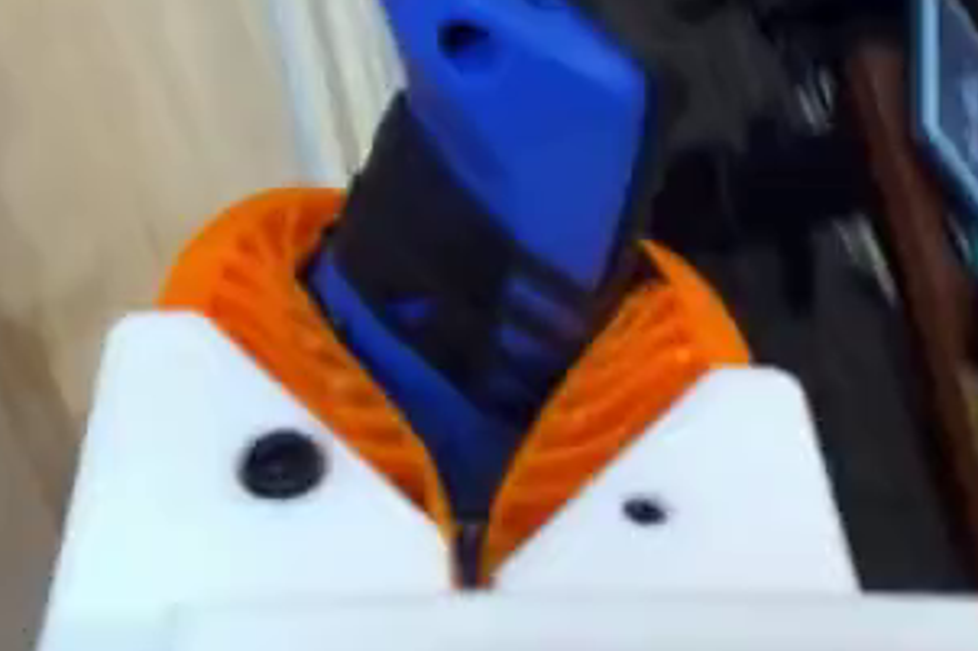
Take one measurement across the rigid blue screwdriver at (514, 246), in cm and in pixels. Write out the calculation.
Actual size ≈ 3.9 cm
Edges: (346, 204), (613, 272)
Size in pixels = sqrt((613 - 346)^2 + (272 - 204)^2) = 276 px
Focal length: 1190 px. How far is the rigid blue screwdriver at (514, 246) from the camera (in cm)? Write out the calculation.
Distance from the camera = focal length * actual size / size in pixels = 1190 * 3.9 / 276 = 16.8 cm
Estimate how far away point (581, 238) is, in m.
0.16
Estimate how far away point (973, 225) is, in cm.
138.9
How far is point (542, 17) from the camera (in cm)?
15.9
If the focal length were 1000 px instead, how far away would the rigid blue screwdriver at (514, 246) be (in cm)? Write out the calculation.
Distance from the camera = focal length * actual size / size in pixels = 1000 * 3.9 / 276 = 14.1 cm
